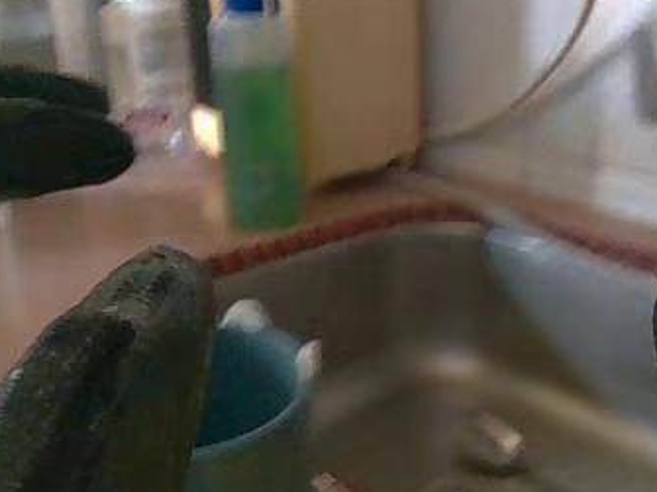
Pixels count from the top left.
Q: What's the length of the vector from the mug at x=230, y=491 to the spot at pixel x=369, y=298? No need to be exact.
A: about 49 cm
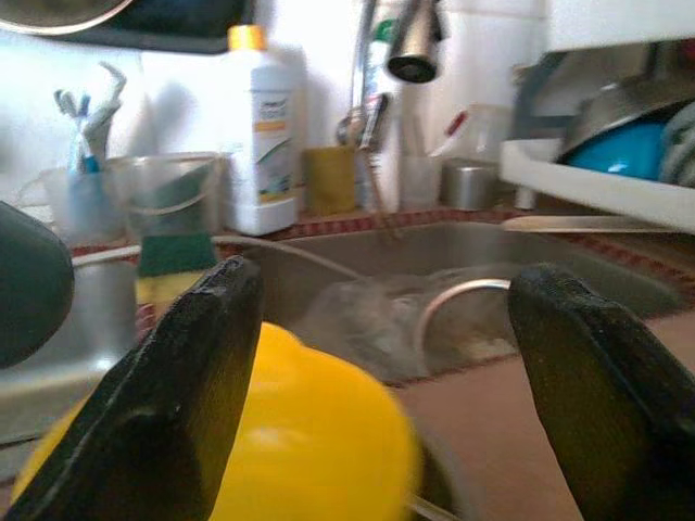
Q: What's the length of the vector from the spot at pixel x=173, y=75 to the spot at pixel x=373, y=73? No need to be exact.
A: about 25 cm
